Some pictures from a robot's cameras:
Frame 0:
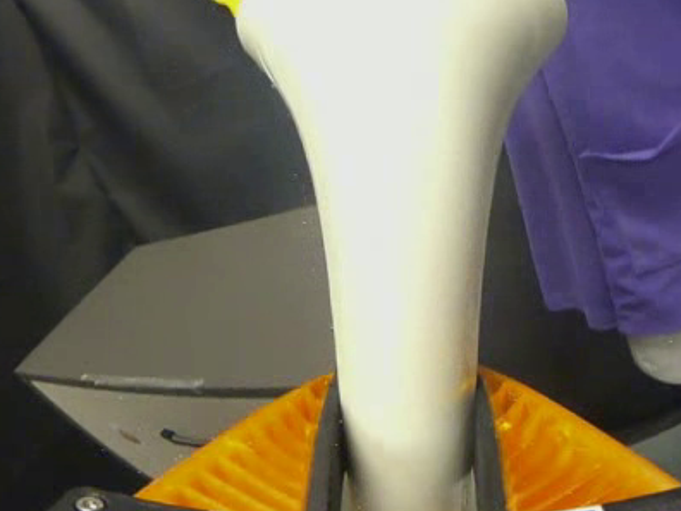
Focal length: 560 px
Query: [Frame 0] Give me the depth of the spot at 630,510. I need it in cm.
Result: 7.0
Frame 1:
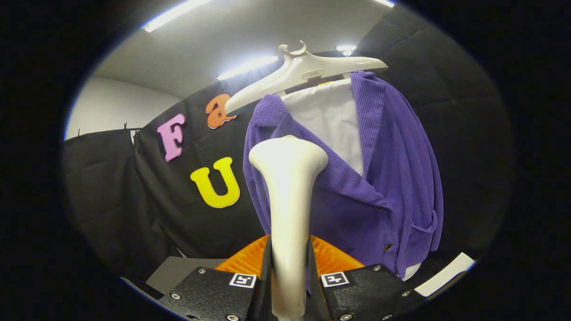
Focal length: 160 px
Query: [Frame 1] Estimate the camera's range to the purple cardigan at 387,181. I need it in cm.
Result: 20.2
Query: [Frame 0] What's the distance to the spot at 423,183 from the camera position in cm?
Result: 12.2
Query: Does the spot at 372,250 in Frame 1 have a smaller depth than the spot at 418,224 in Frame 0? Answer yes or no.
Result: no
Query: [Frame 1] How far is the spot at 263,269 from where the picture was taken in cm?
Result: 7.2
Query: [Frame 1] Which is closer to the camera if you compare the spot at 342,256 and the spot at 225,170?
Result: spot at 342,256
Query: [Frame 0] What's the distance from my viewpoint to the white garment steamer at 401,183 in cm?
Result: 12.2
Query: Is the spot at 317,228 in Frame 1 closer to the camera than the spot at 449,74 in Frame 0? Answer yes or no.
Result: no
